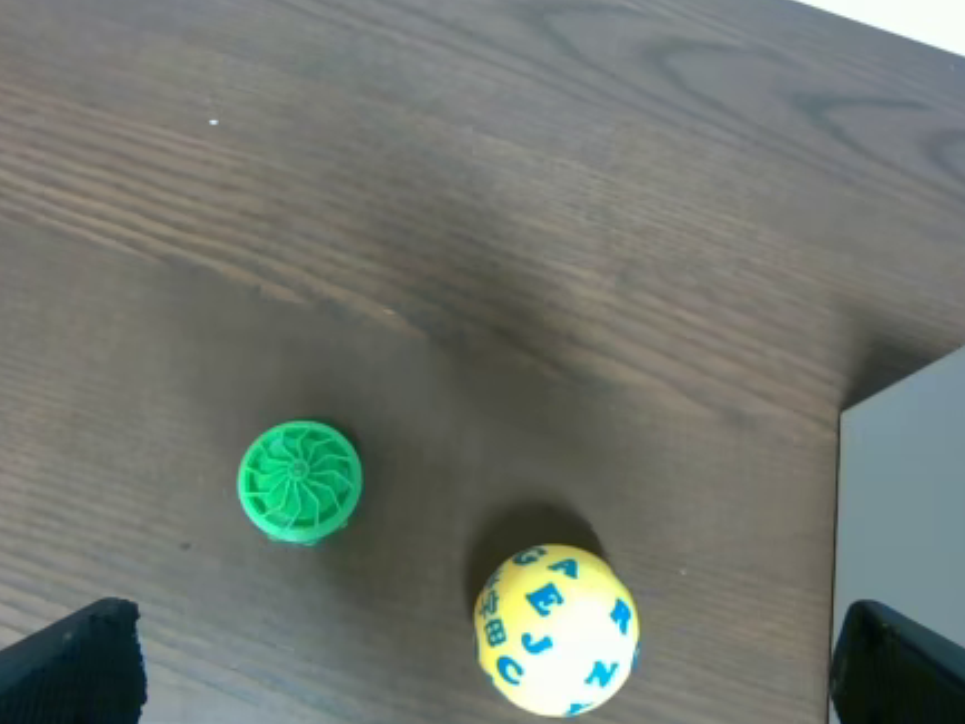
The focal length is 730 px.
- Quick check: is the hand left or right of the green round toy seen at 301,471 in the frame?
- right
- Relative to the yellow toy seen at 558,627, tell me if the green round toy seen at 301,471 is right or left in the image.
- left
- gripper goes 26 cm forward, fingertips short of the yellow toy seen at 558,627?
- nope
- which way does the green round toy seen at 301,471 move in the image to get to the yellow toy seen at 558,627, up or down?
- down
